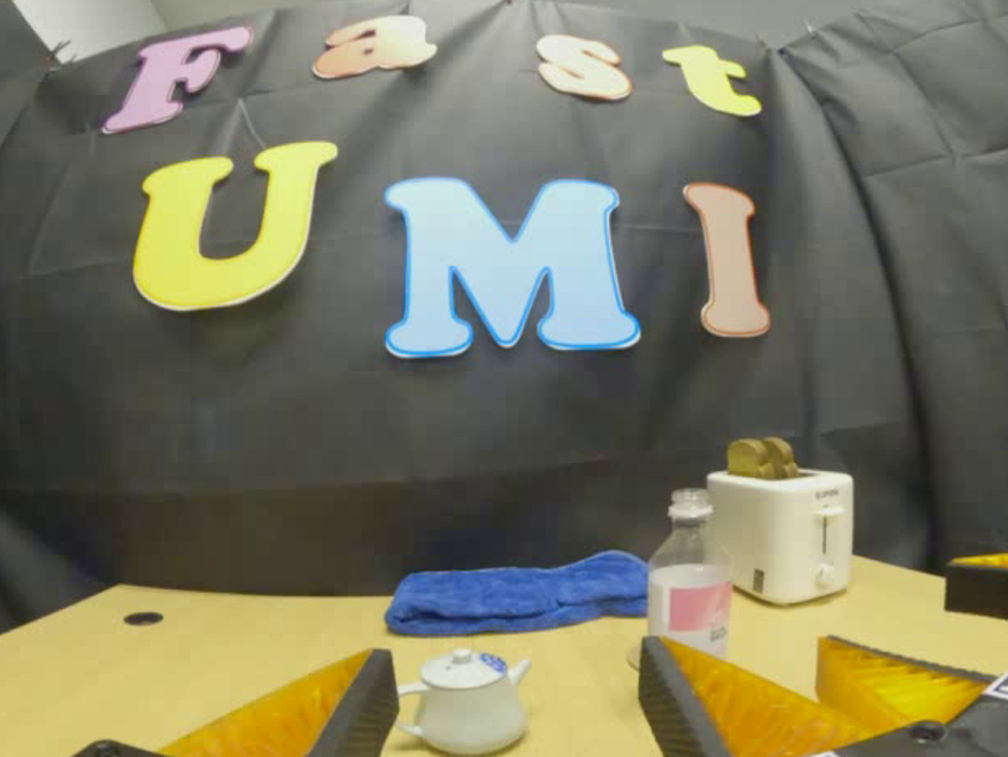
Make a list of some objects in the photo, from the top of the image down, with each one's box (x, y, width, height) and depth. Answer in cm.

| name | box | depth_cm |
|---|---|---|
| yellow letter U | [133, 141, 204, 169] | 67.7 |
| blue letter M | [386, 177, 254, 181] | 77.0 |
| brown letter I | [683, 182, 87, 155] | 81.3 |
| white toaster | [708, 470, 144, 134] | 53.3 |
| clear plastic bottle | [647, 489, 85, 169] | 33.3 |
| blue towel | [386, 550, 262, 85] | 65.1 |
| white teapot | [397, 649, 133, 106] | 31.7 |

